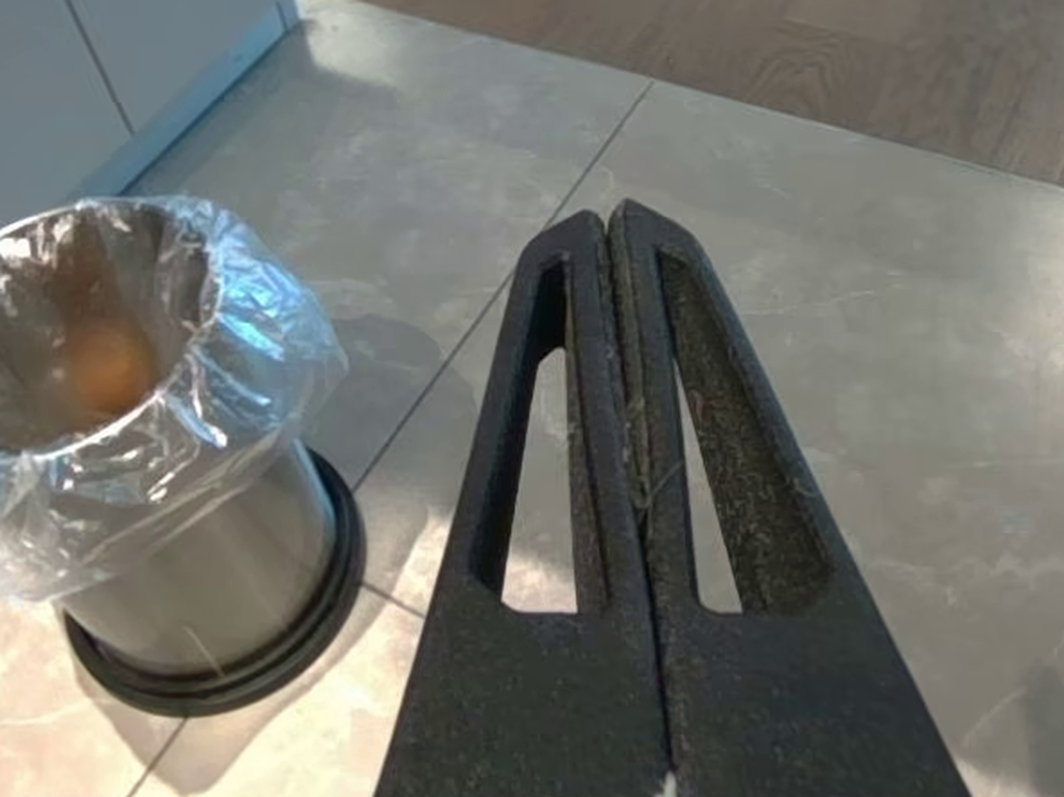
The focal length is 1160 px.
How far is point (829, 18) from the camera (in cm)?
118.0
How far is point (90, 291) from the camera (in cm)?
72.3
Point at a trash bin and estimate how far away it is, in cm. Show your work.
Position in the image: (108, 372)
Opposite edges: (58, 210), (209, 710)
Apparent size = sqrt((209 - 58)^2 + (710 - 210)^2) = 522 px
Physical size: about 34.9 cm
Distance from the camera = focal length * physical size / apparent size = 1160 * 34.9 / 522 = 77.6 cm
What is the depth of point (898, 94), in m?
1.099
